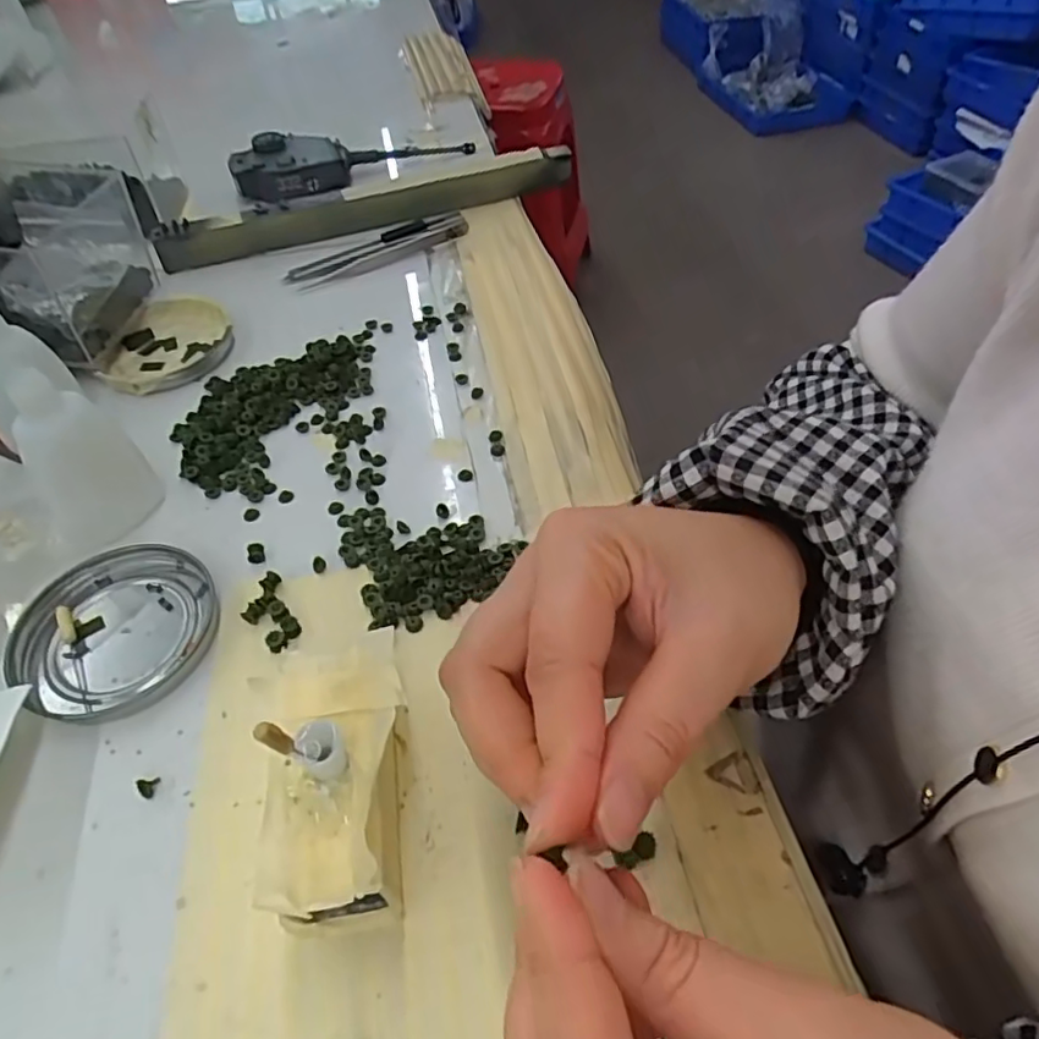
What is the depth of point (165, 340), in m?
0.409
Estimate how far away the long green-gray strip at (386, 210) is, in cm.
49.2
